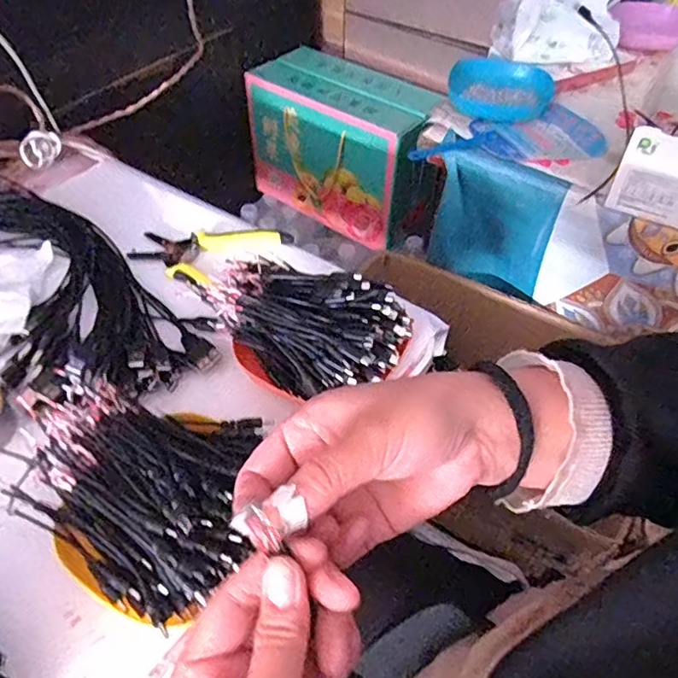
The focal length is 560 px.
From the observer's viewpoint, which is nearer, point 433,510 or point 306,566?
point 306,566

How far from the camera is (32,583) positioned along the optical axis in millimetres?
376

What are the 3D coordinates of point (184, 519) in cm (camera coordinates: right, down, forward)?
(-9.3, 10.9, 34.1)

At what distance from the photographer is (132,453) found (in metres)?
0.378

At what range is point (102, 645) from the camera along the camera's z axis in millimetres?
357

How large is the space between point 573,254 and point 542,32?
1.105 feet

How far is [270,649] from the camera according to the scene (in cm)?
21.2

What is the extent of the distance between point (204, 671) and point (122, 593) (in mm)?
150

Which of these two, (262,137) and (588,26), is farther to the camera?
(262,137)

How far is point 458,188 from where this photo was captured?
74.2cm

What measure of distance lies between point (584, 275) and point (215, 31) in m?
0.696

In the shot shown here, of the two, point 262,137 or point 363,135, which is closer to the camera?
point 363,135

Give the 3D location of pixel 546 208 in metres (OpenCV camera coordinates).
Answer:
(0.250, -0.156, 0.677)

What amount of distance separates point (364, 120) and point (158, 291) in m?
0.487

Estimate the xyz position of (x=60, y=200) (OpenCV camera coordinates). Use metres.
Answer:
(-0.325, -0.162, 0.657)

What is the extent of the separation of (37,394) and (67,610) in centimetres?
16.7

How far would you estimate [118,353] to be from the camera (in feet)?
1.555

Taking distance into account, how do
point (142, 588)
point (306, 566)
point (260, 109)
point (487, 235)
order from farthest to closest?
point (260, 109) → point (487, 235) → point (142, 588) → point (306, 566)

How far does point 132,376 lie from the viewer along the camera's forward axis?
461 millimetres

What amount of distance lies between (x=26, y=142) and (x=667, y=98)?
820 mm

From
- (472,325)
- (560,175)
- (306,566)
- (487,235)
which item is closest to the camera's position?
(306,566)

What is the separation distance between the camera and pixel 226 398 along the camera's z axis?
47.8 centimetres

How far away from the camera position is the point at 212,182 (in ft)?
3.591
